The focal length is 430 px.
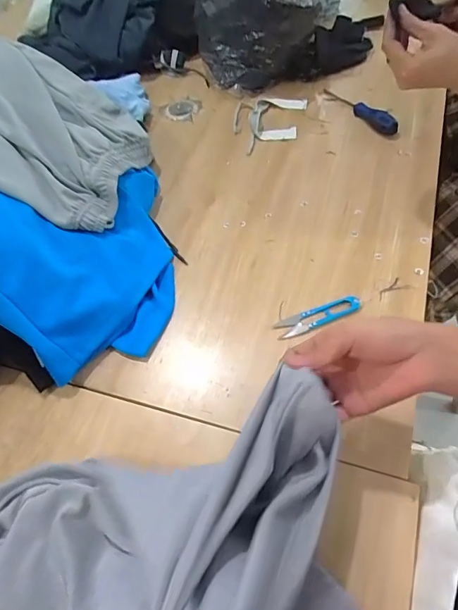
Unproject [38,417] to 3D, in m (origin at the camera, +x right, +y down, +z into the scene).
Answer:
(-0.242, 0.142, 0.548)

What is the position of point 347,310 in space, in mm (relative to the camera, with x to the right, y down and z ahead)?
(161, 8, 586)

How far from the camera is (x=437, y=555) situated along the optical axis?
39.5cm

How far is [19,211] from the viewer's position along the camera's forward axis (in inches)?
22.95

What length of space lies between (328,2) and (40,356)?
1031mm

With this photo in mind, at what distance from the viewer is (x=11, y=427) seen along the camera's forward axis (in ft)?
1.78

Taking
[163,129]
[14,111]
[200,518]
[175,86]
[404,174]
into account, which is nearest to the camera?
[200,518]

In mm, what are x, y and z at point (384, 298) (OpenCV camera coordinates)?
(215, -9, 599)

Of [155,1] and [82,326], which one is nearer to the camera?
[82,326]

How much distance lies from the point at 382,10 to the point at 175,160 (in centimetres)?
79.1

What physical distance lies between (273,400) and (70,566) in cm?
25.2

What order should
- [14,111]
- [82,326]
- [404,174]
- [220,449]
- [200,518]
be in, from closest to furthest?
1. [200,518]
2. [220,449]
3. [82,326]
4. [14,111]
5. [404,174]

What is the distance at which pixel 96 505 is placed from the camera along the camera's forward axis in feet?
1.47

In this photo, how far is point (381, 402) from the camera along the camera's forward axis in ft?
1.33

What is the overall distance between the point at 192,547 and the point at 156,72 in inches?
37.96

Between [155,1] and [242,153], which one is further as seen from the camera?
[155,1]

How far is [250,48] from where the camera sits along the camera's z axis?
834 mm

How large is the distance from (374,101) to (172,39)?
18.24 inches

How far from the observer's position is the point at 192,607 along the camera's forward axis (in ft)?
1.05

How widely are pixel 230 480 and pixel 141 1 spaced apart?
101.7 centimetres

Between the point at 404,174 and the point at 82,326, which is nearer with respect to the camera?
the point at 82,326

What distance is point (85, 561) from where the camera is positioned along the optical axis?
1.357 ft

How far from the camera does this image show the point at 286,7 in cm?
78.6
